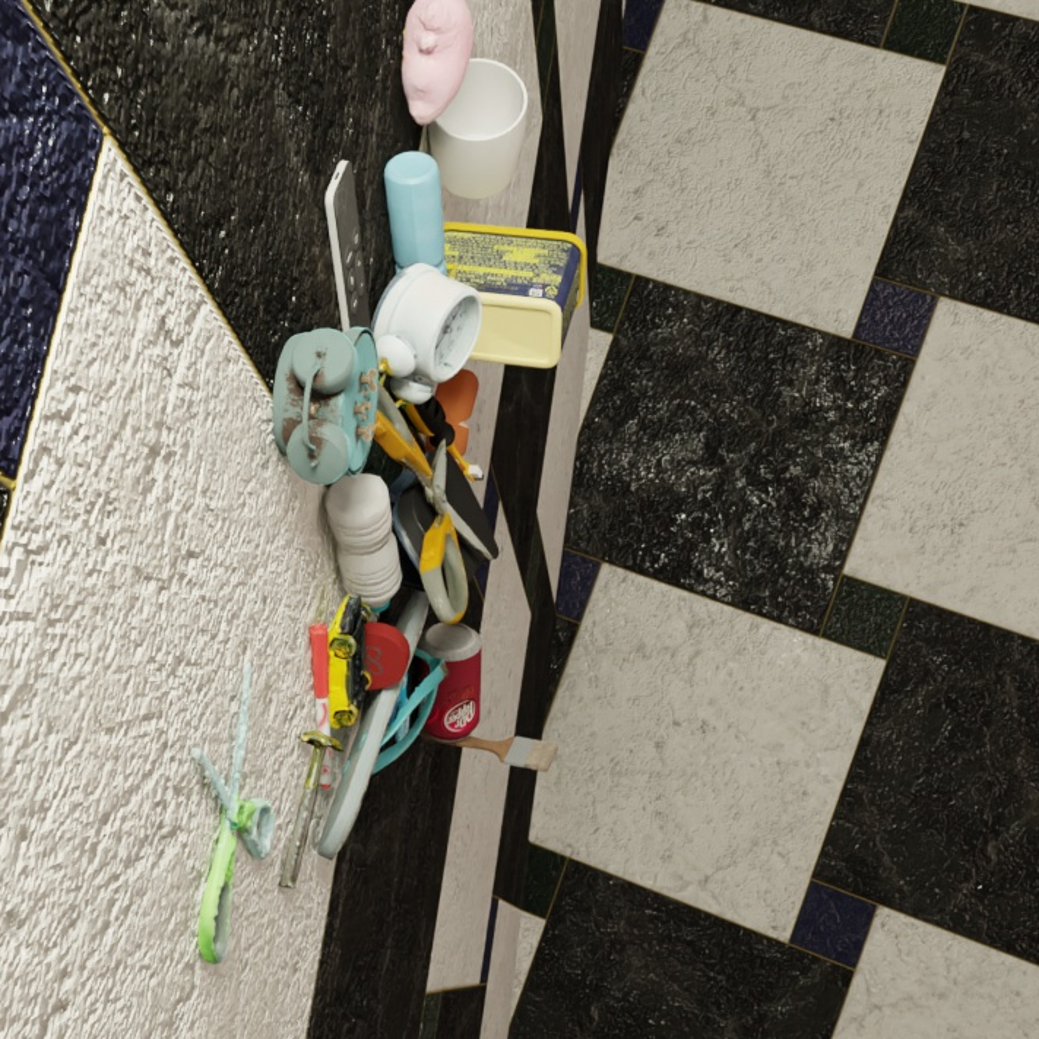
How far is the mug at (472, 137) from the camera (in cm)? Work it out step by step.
Edge pixels: (478, 58), (478, 199)
Real span across the line of sight ≈ 11.7 cm
Span in pixels = 199 - 58 = 141 px
Focal length ≈ 1340 px
Depth = focal length * real span / span in pixels = 1340 * 11.7 / 141 = 111.2 cm
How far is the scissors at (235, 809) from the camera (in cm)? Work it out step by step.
Edge pixels: (248, 664), (210, 963)
Real span across the line of sight ≈ 17.4 cm
Span in pixels = sqrt((248 - 210)^2 + (963 - 664)^2) = 301 px
Depth = focal length * real span / span in pixels = 1340 * 17.4 / 301 = 77.5 cm
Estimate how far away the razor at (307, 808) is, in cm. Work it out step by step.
Edge pixels: (316, 729), (293, 888)
Real span across the line of sight ≈ 10.9 cm
Span in pixels = sqrt((316 - 293)^2 + (888 - 729)^2) = 161 px
Depth = focal length * real span / span in pixels = 1340 * 10.9 / 161 = 90.7 cm
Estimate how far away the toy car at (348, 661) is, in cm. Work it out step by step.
Edge pixels: (346, 595), (346, 728)
Real span across the line of sight ≈ 9.5 cm
Span in pixels = 728 - 595 = 133 px
Depth = focal length * real span / span in pixels = 1340 * 9.5 / 133 = 95.7 cm
